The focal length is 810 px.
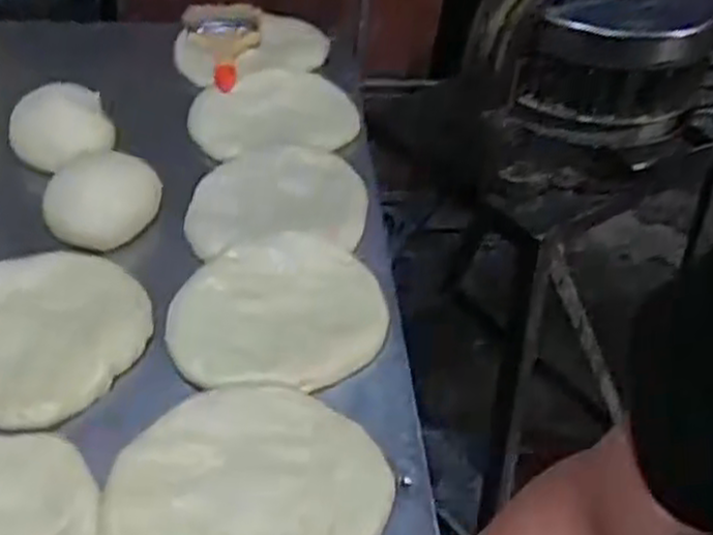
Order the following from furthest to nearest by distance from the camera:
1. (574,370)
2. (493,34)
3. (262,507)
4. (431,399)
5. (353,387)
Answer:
1. (431,399)
2. (574,370)
3. (493,34)
4. (353,387)
5. (262,507)

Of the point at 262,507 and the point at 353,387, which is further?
the point at 353,387

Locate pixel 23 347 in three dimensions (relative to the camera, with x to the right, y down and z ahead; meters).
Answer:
(-0.293, 0.070, 0.692)

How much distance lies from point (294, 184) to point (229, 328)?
0.271 metres

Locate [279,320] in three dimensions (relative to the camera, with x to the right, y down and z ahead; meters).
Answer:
(-0.070, 0.048, 0.740)

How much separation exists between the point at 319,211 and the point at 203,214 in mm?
166

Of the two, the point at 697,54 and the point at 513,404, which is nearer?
the point at 697,54

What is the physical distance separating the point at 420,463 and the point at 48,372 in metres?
0.322

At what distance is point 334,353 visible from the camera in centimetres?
72.8

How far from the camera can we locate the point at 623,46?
106.0cm

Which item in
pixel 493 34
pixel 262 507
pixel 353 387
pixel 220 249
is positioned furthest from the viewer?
pixel 493 34

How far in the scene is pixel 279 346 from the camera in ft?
2.372

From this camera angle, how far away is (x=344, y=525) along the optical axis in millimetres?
593

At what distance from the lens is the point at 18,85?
40.72 inches

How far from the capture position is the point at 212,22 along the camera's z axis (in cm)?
116.0

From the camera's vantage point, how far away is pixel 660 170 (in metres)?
1.221

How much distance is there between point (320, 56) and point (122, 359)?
0.577 metres

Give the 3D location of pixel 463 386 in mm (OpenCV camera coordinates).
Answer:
(239, 269, 1856)

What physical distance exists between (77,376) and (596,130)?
2.593ft

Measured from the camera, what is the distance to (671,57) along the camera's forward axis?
114.0 cm

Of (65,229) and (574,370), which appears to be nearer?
(65,229)

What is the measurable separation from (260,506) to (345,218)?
438 millimetres

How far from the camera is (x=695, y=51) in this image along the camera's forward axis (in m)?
1.170
